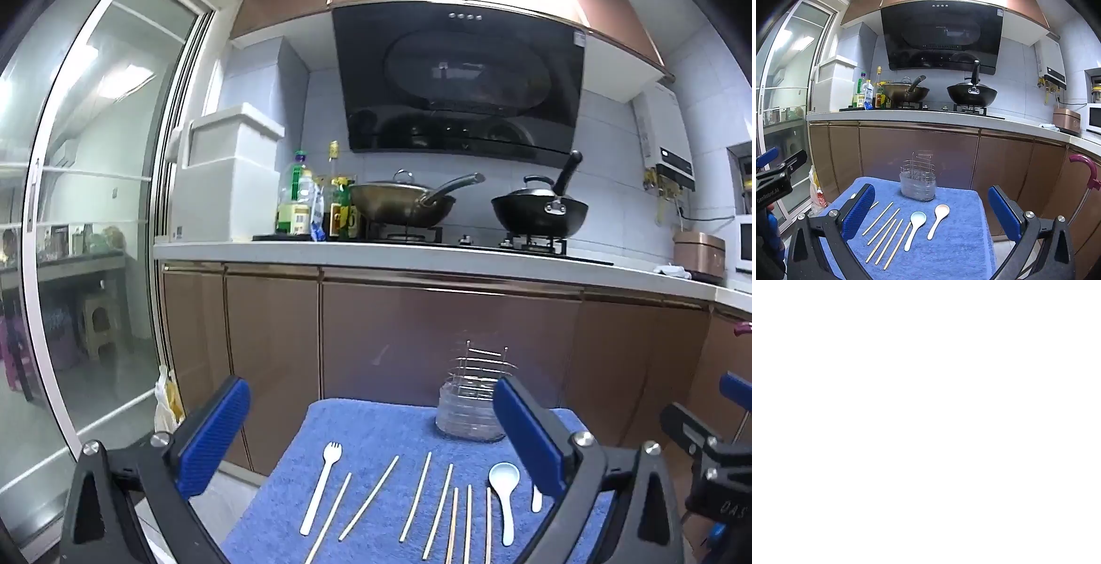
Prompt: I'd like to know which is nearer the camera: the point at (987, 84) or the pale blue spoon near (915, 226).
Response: pale blue spoon near (915, 226)

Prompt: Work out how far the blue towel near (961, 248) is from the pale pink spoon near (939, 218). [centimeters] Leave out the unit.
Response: 13.5

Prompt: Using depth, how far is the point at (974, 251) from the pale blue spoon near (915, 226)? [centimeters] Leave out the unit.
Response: 19.4

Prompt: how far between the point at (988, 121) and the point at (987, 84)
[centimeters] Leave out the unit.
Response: 67.6

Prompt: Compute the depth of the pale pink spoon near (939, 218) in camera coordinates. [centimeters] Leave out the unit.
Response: 39.9

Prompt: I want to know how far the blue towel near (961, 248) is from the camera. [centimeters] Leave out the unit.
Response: 28.4

